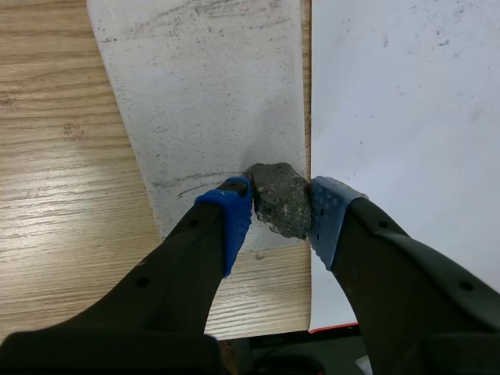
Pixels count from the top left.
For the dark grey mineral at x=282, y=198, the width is 2 centimeters.
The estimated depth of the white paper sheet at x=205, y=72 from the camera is 9 centimeters.
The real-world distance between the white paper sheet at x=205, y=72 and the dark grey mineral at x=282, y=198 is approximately 5 centimeters.
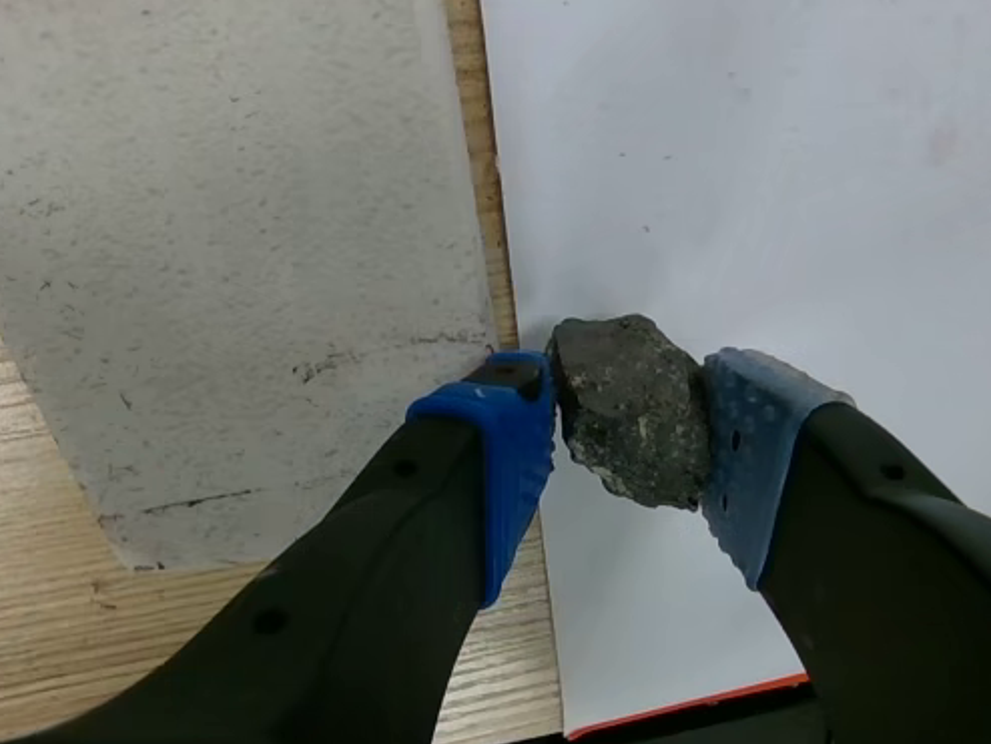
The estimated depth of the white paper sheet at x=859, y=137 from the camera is 11 centimeters.
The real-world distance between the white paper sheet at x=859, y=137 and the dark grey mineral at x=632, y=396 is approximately 5 centimeters.
